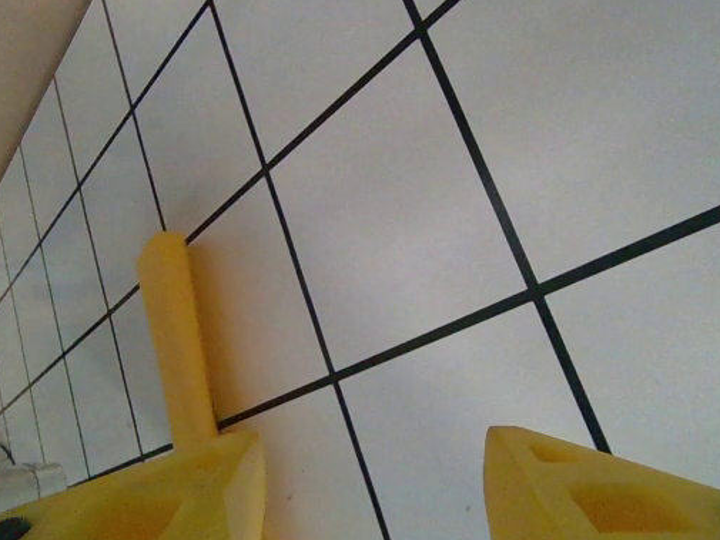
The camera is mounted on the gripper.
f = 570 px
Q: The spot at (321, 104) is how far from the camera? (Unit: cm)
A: 23.3
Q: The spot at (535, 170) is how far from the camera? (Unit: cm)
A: 17.2
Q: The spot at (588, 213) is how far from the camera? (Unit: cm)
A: 16.2
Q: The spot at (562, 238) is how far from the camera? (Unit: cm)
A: 16.8
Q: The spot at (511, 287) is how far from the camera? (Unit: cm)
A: 18.0
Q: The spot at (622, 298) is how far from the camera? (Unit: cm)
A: 15.7
